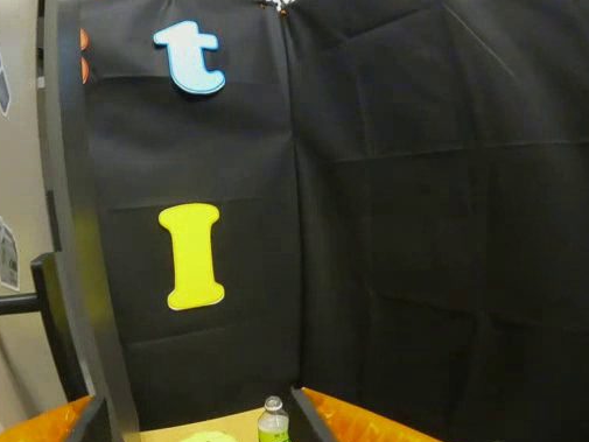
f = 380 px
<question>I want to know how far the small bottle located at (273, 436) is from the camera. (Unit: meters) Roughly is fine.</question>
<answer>0.59 m</answer>
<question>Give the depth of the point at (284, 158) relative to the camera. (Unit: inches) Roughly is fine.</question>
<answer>46 in</answer>
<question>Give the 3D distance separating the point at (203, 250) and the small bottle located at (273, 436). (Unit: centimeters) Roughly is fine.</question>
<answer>63 cm</answer>
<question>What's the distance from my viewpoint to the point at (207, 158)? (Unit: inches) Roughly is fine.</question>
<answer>41 in</answer>
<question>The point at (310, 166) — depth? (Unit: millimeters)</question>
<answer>1155 mm</answer>
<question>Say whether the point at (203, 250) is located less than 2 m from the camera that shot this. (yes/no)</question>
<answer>yes</answer>
